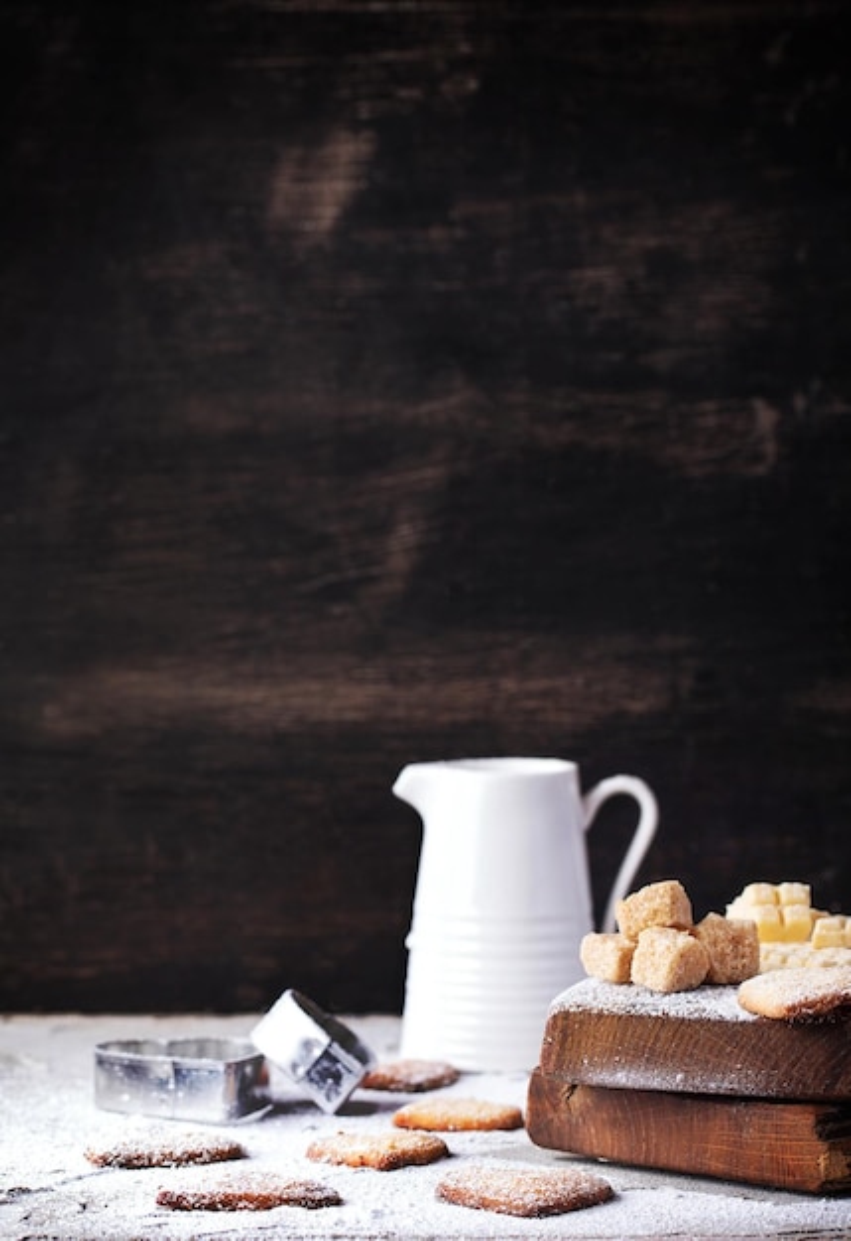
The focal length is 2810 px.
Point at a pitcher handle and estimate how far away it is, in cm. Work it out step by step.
Pixel: (637, 835)
Endpoints: (611, 930), (627, 776)
Span in pixels = √((627 - 611)² + (930 - 776)²) = 155 px
Actual span ≈ 7.1 cm
Distance = focal length · actual span / span in pixels = 2810 · 7.1 / 155 = 128.7 cm
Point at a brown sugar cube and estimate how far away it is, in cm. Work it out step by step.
Pixel: (669, 960)
Endpoints: (635, 954), (707, 968)
Span in pixels = √((707 - 635)² + (968 - 954)²) = 73 px
Actual span ≈ 2.7 cm
Distance = focal length · actual span / span in pixels = 2810 · 2.7 / 73 = 103.9 cm
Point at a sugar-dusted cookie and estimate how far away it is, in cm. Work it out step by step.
Pixel: (246, 1194)
Endpoints: (157, 1196), (336, 1192)
Span in pixels = √((336 - 157)² + (1196 - 1192)²) = 179 px
Actual span ≈ 6.3 cm
Distance = focal length · actual span / span in pixels = 2810 · 6.3 / 179 = 98.9 cm
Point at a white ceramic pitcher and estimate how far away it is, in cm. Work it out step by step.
Pixel: (500, 901)
Endpoints: (461, 1067), (540, 758)
Span in pixels = √((540 - 461)² + (1067 - 758)²) = 319 px
Actual span ≈ 13.8 cm
Distance = focal length · actual span / span in pixels = 2810 · 13.8 / 319 = 121.6 cm
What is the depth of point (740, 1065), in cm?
99.7
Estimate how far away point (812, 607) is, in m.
1.383
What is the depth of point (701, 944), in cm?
104.3
